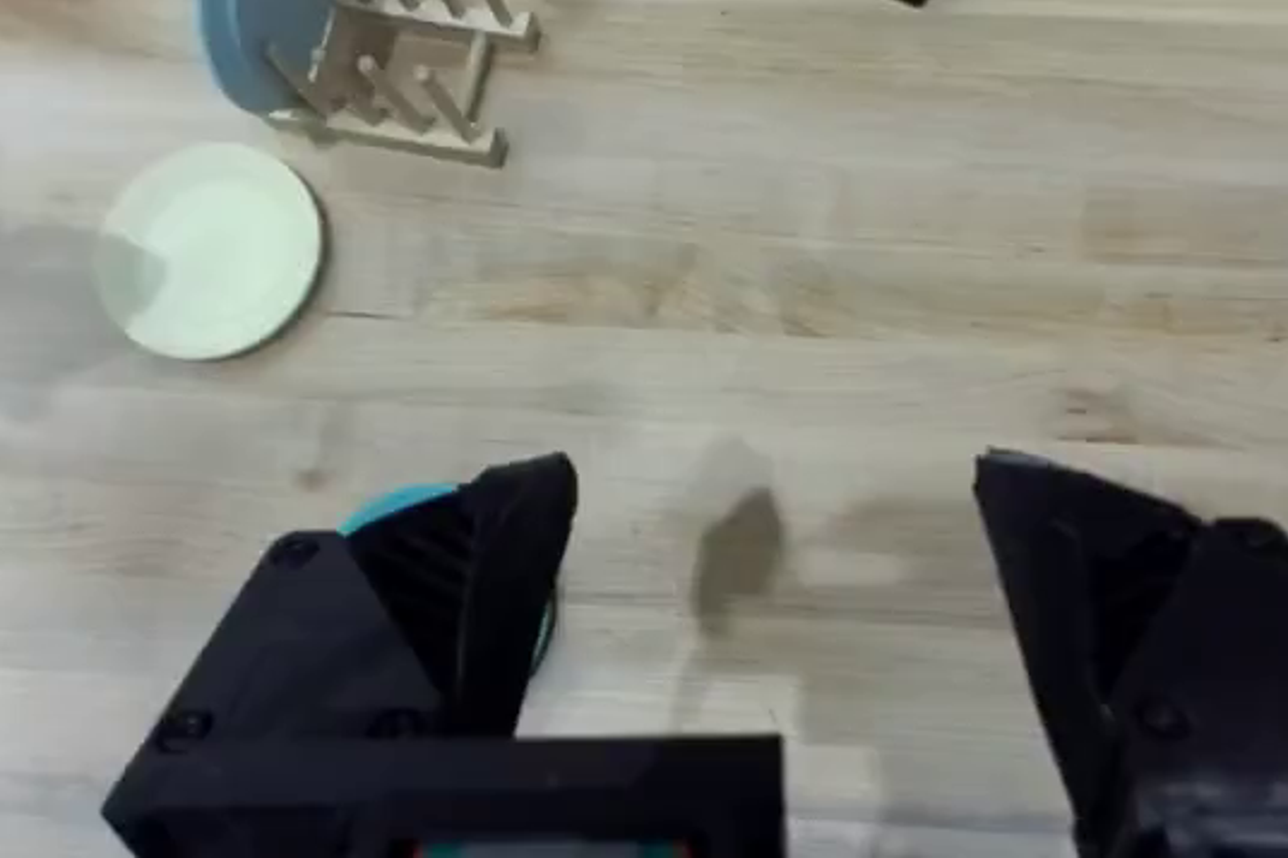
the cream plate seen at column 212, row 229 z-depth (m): 0.455
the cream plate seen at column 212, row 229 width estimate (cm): 11.8
